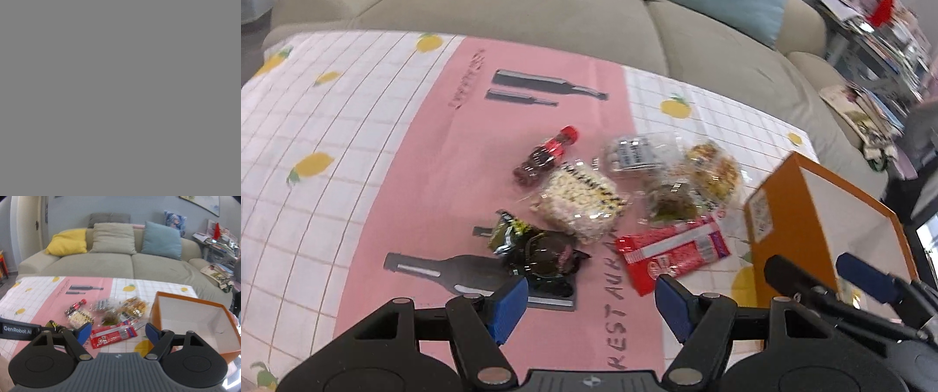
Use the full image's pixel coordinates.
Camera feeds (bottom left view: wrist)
Query: Say the depth of the red packet at <113, 335>.
Result: 32.1 centimeters.
Query: Say the depth of point <201, 246>.
Result: 115.6 centimeters.
Query: Say the depth of point <42, 246>.
Result: 230.6 centimeters.
Query: Say the depth of point <82, 243>.
Result: 103.5 centimeters.
Query: Say the depth of point <40, 239>.
Result: 217.7 centimeters.
Query: Say the depth of point <122, 283>.
Result: 59.6 centimeters.
Query: What is the distance between the camera and point <206, 247>?
Result: 110.7 centimeters.
